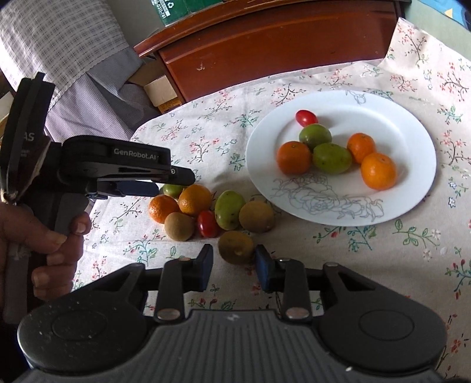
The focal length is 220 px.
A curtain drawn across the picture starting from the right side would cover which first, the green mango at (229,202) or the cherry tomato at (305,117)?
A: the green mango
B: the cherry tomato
B: the cherry tomato
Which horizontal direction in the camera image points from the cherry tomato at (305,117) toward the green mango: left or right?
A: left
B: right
A: left
